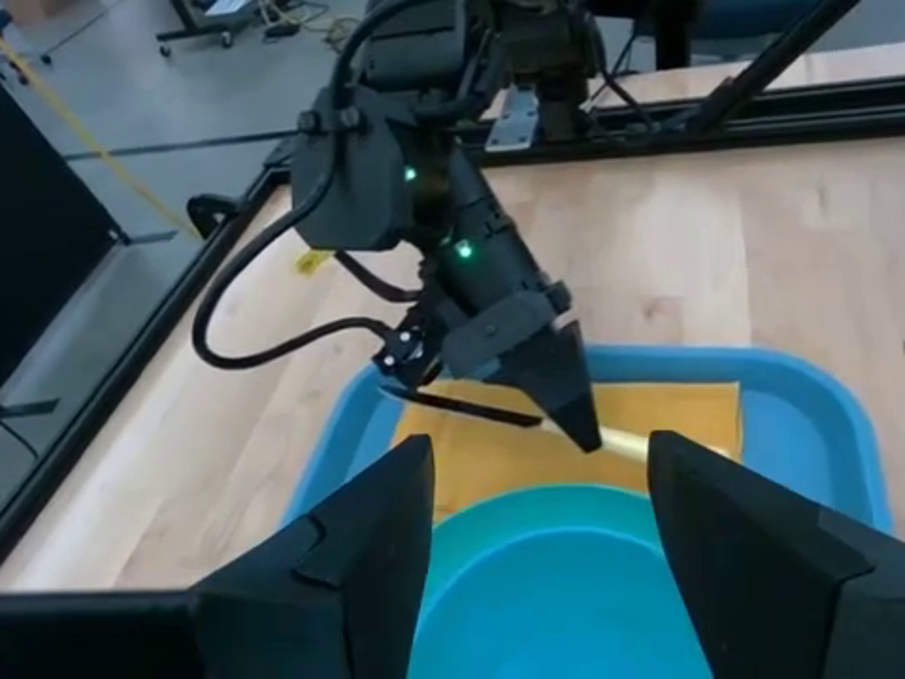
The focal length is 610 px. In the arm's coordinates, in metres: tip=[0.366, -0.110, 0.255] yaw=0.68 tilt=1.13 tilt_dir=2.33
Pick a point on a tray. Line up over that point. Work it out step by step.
Tray: at (809, 434)
Where the gripper would land: below the picture
Offset right in the picture ≈ 0.155 m
Offset up in the picture ≈ 0.161 m
Picture right, in the arm's axes = (cos(yaw), sin(yaw)) = (cos(0.68), sin(0.68)) = (0.778, 0.629)
Picture up, in the arm's axes = (-sin(yaw), cos(yaw)) = (-0.629, 0.778)
Move = offset right * picture right + offset up * picture up = 0.155 * (0.778, 0.629) + 0.161 * (-0.629, 0.778) = (0.019, 0.223) m
New position = tip + move = (0.366, -0.110) + (0.019, 0.223) = (0.385, 0.113) m
Length of the move = sqrt(0.019^2 + 0.223^2) = 0.224 m
Already lined up (within 0.02 m)? 0.224 >= 0.02, so no
